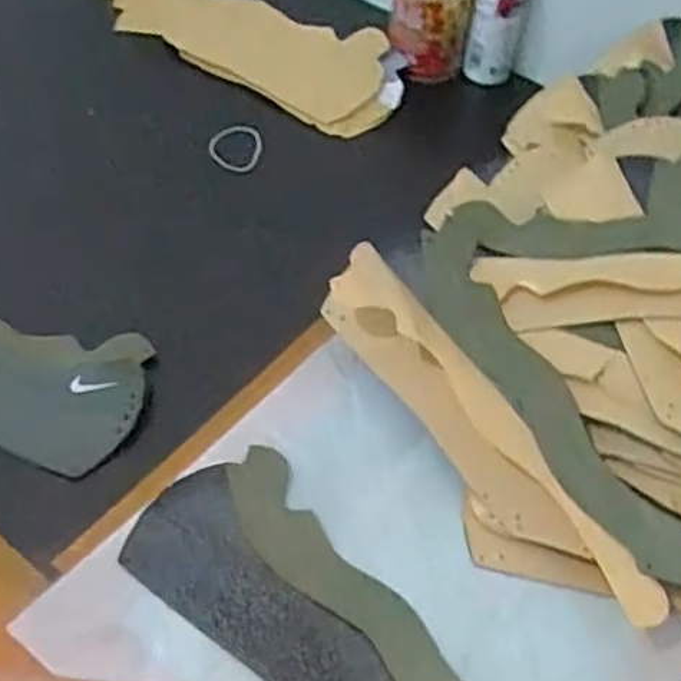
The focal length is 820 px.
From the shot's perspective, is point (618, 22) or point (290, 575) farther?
point (618, 22)

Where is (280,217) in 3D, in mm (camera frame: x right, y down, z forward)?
(-56, -114, 792)

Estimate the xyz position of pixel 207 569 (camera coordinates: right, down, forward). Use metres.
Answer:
(-0.069, 0.119, 0.418)

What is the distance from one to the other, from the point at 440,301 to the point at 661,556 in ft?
0.616

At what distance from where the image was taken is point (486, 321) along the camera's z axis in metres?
0.479

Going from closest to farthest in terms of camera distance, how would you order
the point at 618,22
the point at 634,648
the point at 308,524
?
the point at 634,648 < the point at 308,524 < the point at 618,22

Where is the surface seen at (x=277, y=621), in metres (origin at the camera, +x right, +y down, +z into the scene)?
(-0.032, 0.141, 0.402)

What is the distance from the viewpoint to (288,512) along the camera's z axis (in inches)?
17.41

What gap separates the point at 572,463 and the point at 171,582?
0.731 ft

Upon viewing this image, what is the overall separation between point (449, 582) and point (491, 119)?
42.7cm

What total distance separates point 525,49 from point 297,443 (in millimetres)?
429

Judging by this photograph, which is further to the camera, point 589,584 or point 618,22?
point 618,22

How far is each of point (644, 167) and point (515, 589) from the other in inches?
11.14

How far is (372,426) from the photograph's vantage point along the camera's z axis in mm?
476

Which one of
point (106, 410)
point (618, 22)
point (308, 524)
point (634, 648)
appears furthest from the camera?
point (618, 22)

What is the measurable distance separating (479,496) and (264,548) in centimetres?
12.1

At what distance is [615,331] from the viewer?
0.461m

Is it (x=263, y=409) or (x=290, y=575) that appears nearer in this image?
(x=290, y=575)

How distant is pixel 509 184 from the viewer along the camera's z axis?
567 mm

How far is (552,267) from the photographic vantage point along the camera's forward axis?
488 mm

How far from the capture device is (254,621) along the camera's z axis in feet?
1.320

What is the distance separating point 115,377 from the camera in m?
0.493

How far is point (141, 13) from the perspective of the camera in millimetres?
765
